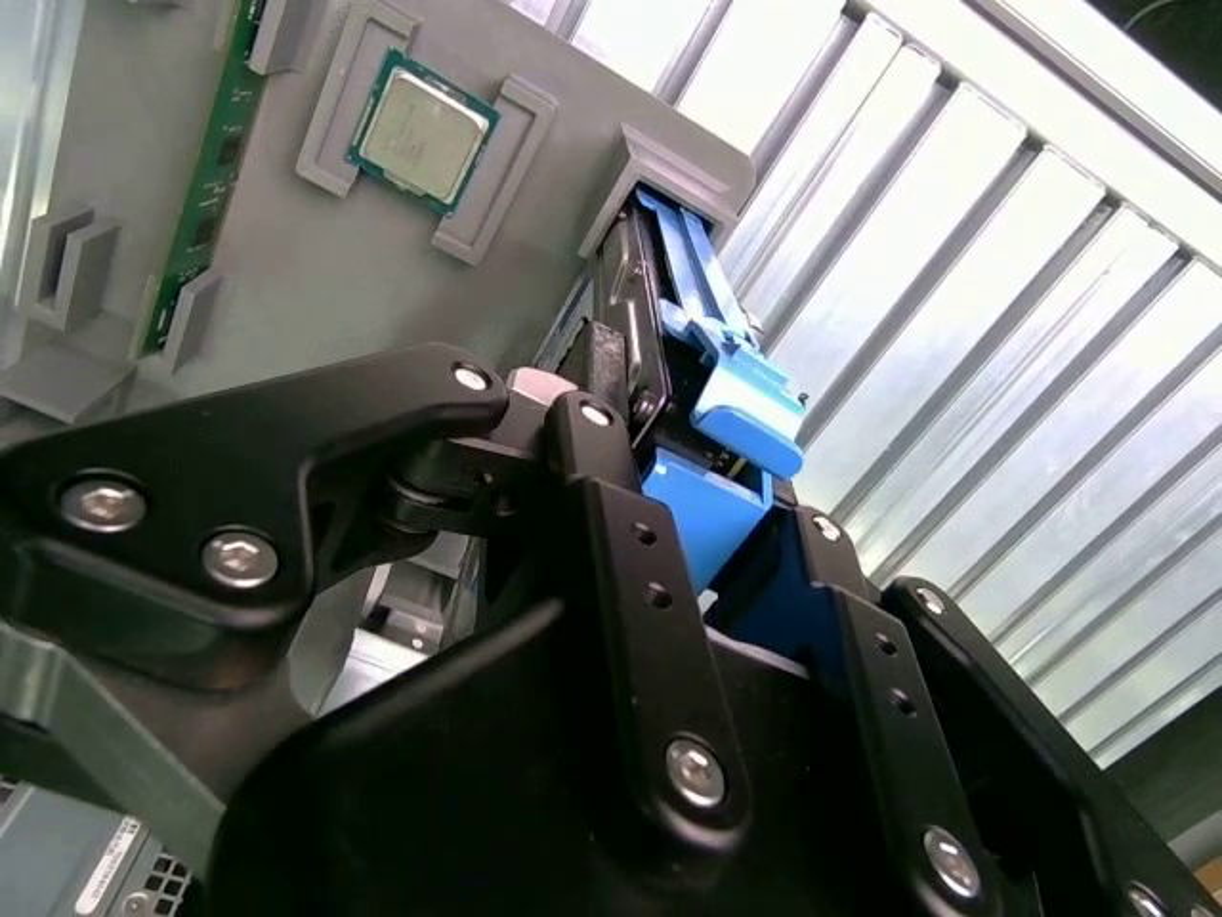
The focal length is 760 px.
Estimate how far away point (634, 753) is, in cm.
6.2
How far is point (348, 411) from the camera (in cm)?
9.1
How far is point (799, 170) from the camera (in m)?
0.264
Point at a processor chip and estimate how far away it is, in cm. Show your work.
Position in the image: (422, 134)
Edges: (367, 105), (476, 160)
Apparent size = √((476 − 367)² + (160 − 105)²) = 122 px
True size ≈ 3.6 cm
Distance = focal length × true size / apparent size = 760 × 3.6 / 122 = 22.4 cm
